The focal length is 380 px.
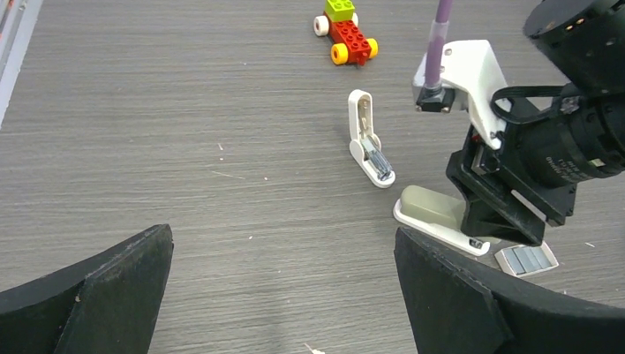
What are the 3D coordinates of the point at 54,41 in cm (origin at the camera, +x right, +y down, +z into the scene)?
(-34.2, -17.9, 48.4)

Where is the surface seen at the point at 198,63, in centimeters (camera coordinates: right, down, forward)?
(-15.3, -15.2, 50.3)

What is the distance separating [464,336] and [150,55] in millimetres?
518

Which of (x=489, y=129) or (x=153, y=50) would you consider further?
(x=153, y=50)

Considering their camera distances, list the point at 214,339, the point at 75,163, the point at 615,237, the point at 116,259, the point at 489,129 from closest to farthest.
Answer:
1. the point at 116,259
2. the point at 489,129
3. the point at 214,339
4. the point at 75,163
5. the point at 615,237

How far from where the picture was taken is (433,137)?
495 mm

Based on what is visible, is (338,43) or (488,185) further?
(338,43)

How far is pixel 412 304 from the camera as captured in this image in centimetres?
12.9

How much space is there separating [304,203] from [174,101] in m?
0.21

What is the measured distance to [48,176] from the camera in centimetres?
38.2

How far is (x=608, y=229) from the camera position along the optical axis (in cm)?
45.7

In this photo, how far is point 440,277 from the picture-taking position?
0.348 ft

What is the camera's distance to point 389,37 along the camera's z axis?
1.945 ft

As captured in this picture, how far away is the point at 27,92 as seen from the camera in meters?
0.43

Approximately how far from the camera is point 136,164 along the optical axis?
0.41 m

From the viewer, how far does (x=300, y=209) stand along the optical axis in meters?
0.41

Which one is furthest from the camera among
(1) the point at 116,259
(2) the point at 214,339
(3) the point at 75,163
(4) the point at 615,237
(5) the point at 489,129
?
(4) the point at 615,237

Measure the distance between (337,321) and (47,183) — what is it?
0.33m

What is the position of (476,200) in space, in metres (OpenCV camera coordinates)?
(0.133, 0.020, 0.319)

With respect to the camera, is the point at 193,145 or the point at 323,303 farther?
the point at 193,145

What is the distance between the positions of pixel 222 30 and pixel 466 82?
39.7 centimetres

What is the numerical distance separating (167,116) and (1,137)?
0.18 m

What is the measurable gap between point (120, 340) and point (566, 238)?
0.48 meters
